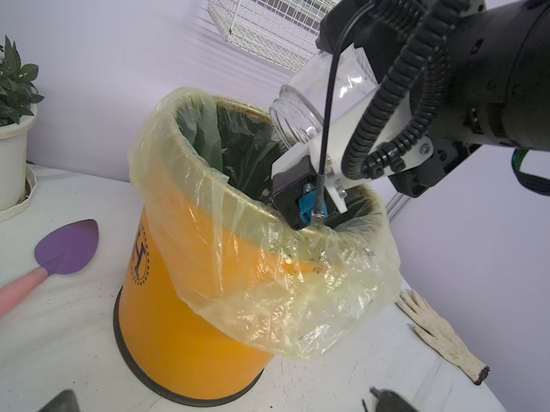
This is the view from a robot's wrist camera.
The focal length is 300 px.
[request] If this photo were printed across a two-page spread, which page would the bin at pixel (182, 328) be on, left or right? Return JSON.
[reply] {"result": "left"}
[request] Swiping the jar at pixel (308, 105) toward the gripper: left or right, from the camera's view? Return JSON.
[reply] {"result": "left"}
